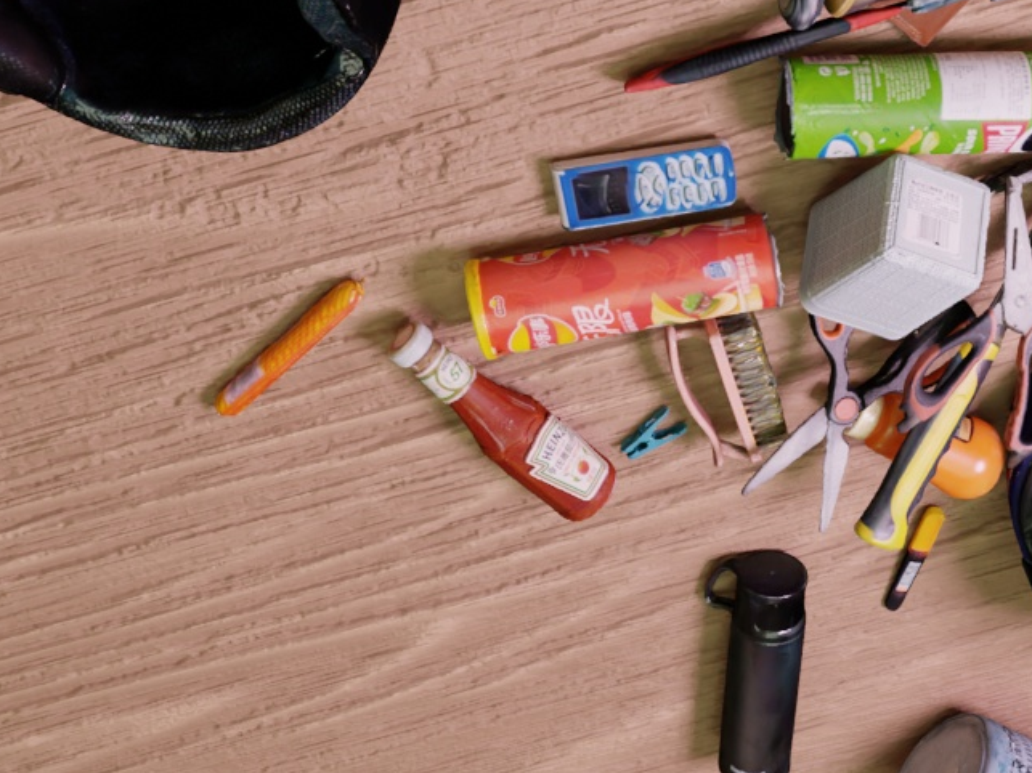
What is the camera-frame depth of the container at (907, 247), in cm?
100.8
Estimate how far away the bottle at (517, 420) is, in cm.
110.3
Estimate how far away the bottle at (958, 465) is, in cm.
116.5
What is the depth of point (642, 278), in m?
1.00
